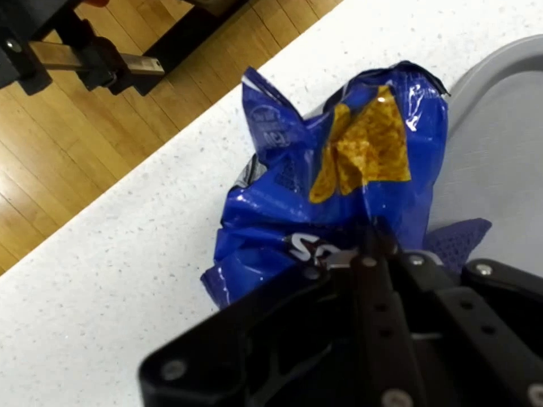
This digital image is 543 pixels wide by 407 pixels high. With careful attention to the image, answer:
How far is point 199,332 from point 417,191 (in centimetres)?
10.2

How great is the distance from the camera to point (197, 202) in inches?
11.24

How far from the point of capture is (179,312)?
1.028ft

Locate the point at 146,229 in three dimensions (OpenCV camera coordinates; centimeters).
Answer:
(-8.7, 1.8, 29.3)

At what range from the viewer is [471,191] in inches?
10.67

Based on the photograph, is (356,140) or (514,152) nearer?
(356,140)

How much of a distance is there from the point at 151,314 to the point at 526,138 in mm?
289

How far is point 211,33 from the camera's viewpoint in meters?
1.012

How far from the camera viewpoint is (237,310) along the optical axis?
0.105m

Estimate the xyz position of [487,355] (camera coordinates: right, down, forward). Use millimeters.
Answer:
(41, 29, 76)

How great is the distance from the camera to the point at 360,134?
150 millimetres

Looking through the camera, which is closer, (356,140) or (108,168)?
(356,140)

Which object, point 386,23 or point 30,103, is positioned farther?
point 30,103

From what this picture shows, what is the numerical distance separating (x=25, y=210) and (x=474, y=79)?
128.6 cm

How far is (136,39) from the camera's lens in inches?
41.90

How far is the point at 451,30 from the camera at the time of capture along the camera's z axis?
24.3cm

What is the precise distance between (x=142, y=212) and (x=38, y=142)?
1.042 meters
